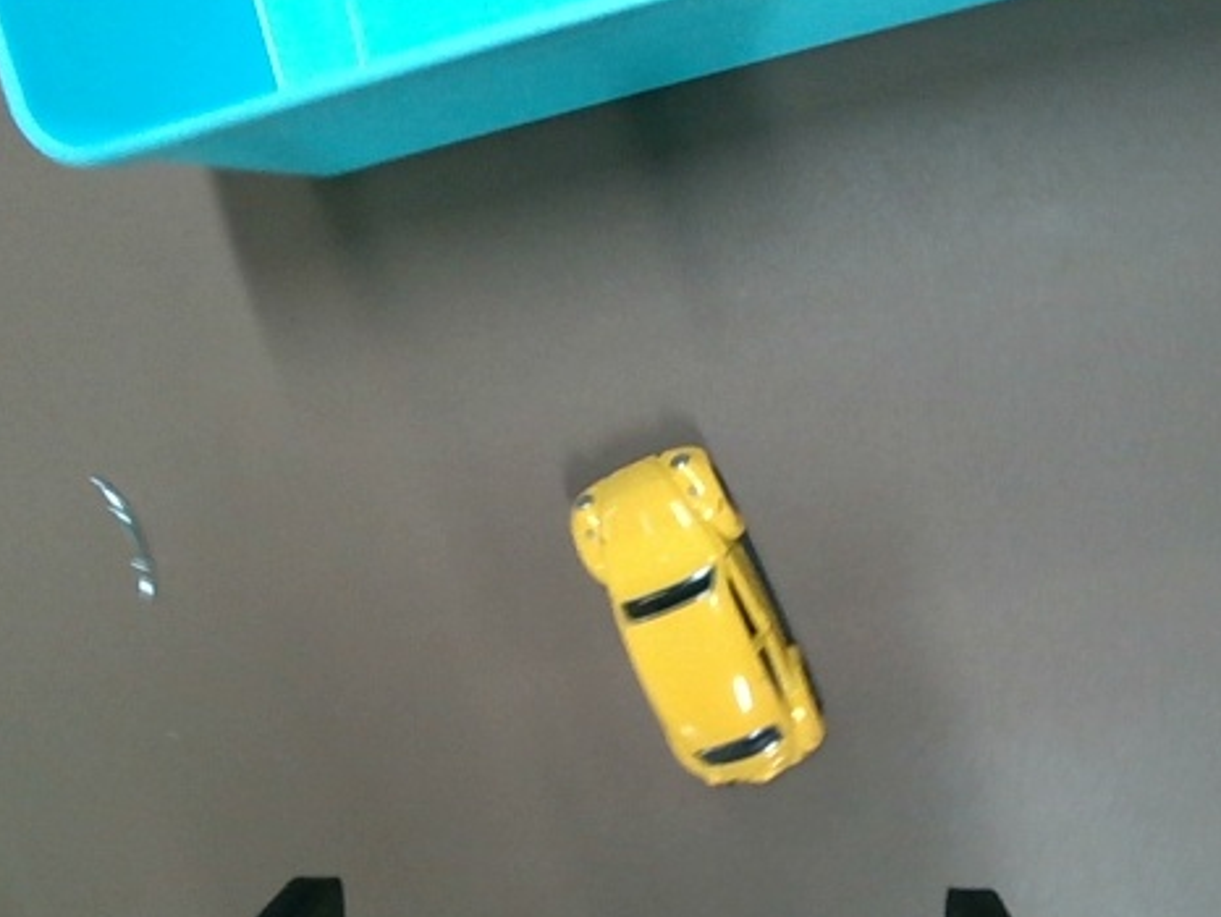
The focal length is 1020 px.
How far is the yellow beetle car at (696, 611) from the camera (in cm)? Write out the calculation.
Actual span ≈ 10.4 cm
Opposite edges: (628, 468), (774, 776)
Span in pixels = √((774 − 628)² + (776 − 468)²) = 341 px
Distance from the camera = focal length × actual span / span in pixels = 1020 × 10.4 / 341 = 31.1 cm
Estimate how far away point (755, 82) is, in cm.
28.5
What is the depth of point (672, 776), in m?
0.34
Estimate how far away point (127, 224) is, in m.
0.32
